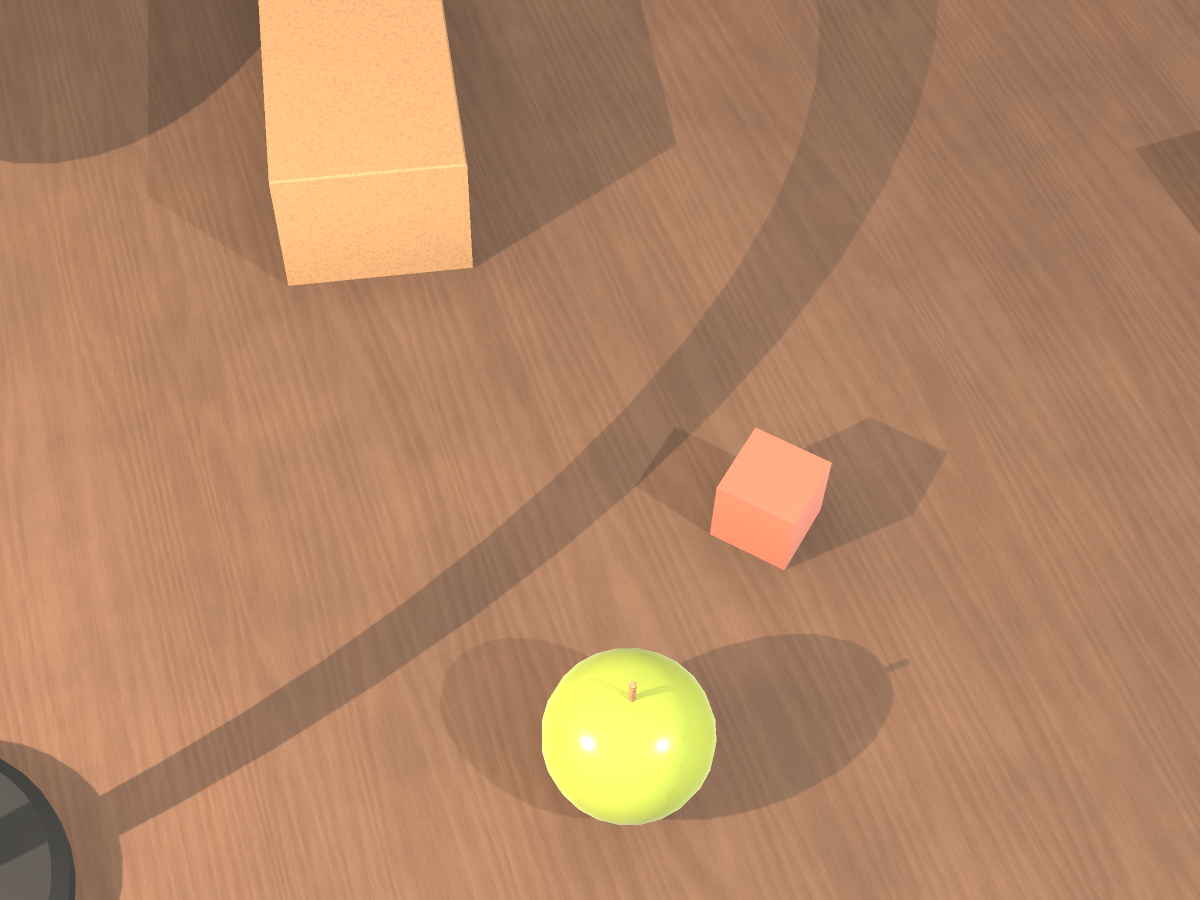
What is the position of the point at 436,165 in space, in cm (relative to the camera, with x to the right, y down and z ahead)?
(-6.6, -11.5, 68.6)

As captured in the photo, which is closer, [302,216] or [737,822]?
[737,822]

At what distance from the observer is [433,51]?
725mm

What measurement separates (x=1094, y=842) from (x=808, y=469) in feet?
0.552

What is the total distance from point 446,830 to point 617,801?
0.069 metres

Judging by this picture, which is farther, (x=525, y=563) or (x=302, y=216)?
(x=302, y=216)

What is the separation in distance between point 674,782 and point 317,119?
31.7cm

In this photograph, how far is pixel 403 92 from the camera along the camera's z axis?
710 millimetres

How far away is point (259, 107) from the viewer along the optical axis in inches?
31.23

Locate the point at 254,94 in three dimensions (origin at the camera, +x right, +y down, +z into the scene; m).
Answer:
(-0.163, -0.168, 0.798)

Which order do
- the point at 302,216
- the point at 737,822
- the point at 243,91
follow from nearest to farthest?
the point at 737,822
the point at 302,216
the point at 243,91

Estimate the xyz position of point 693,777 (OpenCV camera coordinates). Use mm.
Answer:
(31, 109, 564)

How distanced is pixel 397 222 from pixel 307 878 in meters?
0.275

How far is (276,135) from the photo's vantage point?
2.275 ft

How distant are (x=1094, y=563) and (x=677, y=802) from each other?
205mm

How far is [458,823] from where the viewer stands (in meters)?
0.591

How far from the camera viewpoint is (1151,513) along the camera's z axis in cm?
67.4

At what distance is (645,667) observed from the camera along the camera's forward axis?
569 millimetres

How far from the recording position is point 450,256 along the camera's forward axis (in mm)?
730

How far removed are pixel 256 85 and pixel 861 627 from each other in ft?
1.281

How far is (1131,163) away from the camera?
30.96 inches

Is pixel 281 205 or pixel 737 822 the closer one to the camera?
pixel 737 822

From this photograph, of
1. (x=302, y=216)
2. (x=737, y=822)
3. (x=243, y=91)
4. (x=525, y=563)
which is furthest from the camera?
(x=243, y=91)
